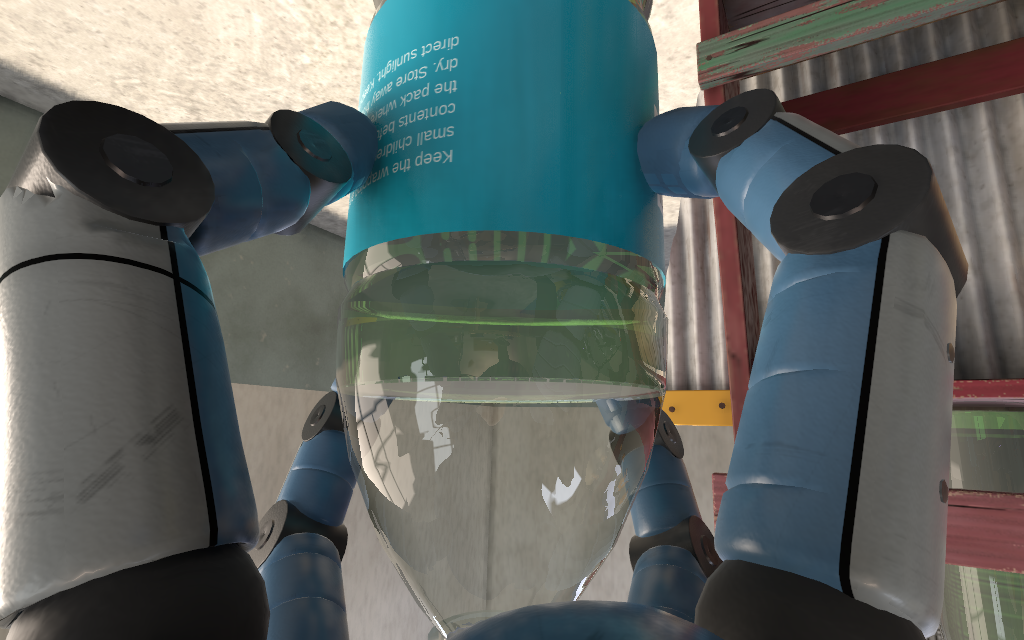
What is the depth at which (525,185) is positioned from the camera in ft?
0.31

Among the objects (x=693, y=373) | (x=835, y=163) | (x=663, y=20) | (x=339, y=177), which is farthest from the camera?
(x=663, y=20)

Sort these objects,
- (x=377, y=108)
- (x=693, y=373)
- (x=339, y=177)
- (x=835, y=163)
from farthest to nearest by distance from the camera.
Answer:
(x=693, y=373) → (x=377, y=108) → (x=339, y=177) → (x=835, y=163)

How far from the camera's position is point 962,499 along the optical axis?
0.39 meters

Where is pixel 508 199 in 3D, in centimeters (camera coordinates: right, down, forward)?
(-0.1, -2.3, 9.4)

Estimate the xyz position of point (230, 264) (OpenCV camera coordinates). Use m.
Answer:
(-1.104, -0.218, 1.970)

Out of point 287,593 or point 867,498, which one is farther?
point 287,593

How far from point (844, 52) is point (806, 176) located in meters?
0.79

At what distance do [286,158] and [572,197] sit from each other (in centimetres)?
5.0

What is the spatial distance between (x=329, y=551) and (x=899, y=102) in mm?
699

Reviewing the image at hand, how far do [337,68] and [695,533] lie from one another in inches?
56.74

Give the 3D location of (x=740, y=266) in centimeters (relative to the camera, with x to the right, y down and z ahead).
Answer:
(22.6, -5.3, 49.7)

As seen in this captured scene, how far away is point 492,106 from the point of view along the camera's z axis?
0.321ft

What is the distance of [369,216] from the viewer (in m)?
0.11

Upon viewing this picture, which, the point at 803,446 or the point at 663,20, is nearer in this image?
the point at 803,446

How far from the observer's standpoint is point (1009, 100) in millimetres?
561

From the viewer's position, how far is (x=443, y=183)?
96 mm

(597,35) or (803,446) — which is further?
(597,35)

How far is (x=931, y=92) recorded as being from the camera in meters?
0.54

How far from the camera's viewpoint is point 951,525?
391 mm

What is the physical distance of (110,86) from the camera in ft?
4.54

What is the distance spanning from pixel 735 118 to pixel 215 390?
9.0 cm

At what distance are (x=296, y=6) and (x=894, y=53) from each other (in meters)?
1.12
